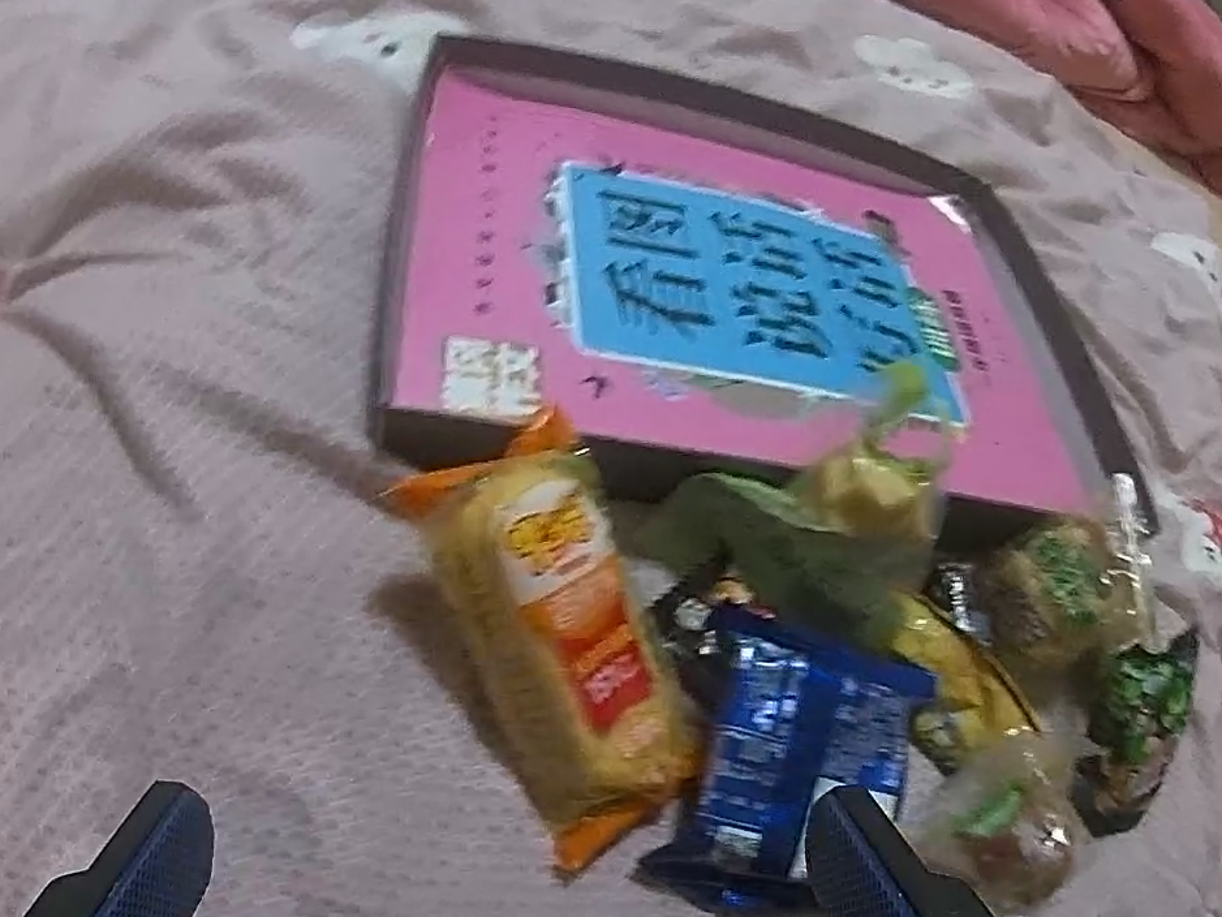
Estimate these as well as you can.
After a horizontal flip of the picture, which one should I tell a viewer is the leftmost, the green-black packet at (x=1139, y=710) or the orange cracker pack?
the green-black packet
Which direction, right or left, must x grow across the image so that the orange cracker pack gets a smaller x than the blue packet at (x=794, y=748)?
right
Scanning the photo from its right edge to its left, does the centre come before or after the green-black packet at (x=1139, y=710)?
after
